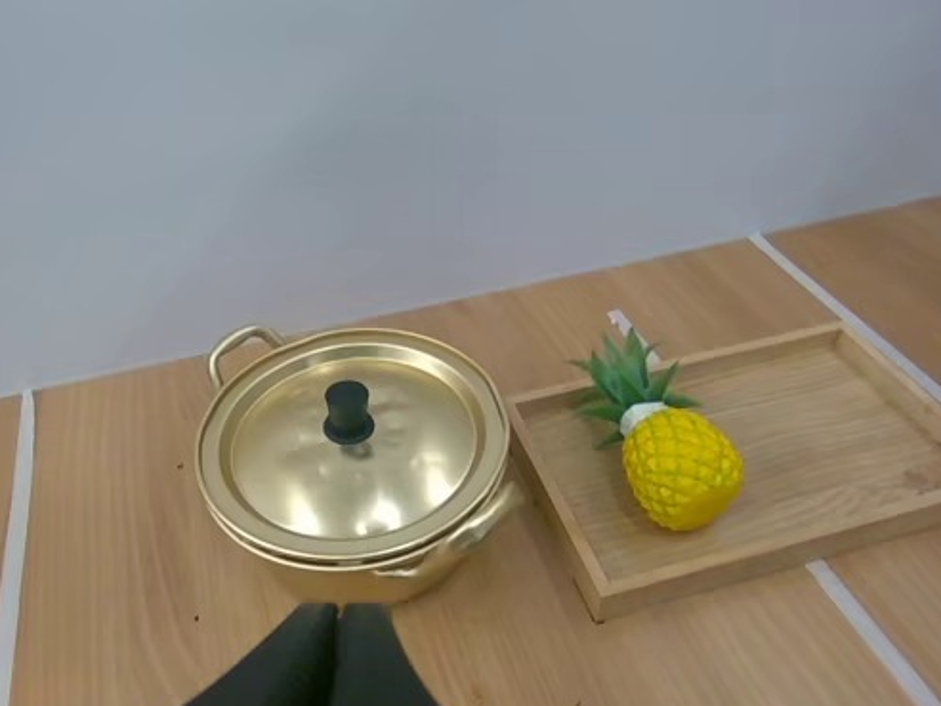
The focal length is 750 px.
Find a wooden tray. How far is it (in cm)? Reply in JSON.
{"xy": [836, 441], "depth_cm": 46.7}
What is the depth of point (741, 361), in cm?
51.7
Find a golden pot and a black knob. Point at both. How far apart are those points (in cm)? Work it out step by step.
Golden pot: pixel (354, 470), depth ~ 38.2 cm
Black knob: pixel (350, 411), depth ~ 37.9 cm
Offset in the image plane ~ 3.0 cm
Depth offset = 38.2 - 37.9 = 0.3 cm
Straight-line distance = sqrt(offset in the image plane**2 + depth offset**2) = sqrt(3.0**2 + 0.3**2) = 3.0 cm
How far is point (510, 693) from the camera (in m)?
0.373
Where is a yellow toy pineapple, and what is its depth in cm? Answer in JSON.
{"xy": [674, 458], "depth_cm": 39.4}
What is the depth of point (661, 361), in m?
0.509
